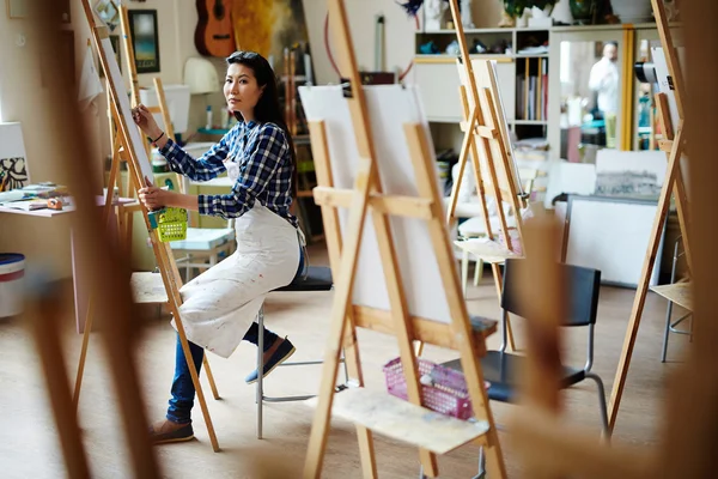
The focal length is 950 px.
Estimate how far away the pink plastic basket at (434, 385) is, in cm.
227.7
